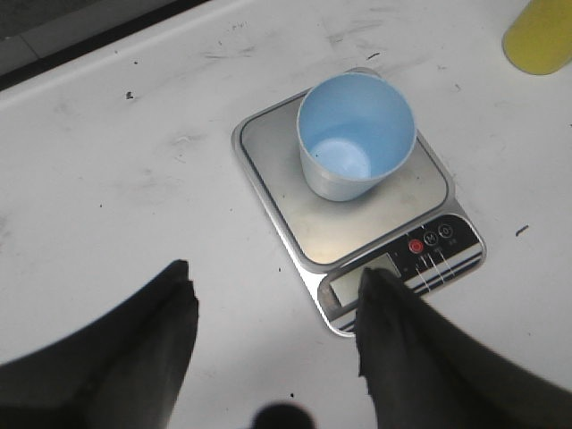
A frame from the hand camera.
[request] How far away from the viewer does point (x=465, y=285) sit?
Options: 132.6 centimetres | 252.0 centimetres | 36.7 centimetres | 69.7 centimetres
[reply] 36.7 centimetres
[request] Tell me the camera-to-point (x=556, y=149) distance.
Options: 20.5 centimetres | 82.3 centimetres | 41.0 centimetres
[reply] 41.0 centimetres
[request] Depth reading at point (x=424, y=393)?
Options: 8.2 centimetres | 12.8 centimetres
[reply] 8.2 centimetres
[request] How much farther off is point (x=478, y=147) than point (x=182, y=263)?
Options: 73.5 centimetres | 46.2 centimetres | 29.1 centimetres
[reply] 29.1 centimetres
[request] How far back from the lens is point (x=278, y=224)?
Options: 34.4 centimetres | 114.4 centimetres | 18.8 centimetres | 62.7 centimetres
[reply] 34.4 centimetres
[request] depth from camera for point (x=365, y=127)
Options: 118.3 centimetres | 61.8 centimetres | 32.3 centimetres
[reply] 32.3 centimetres
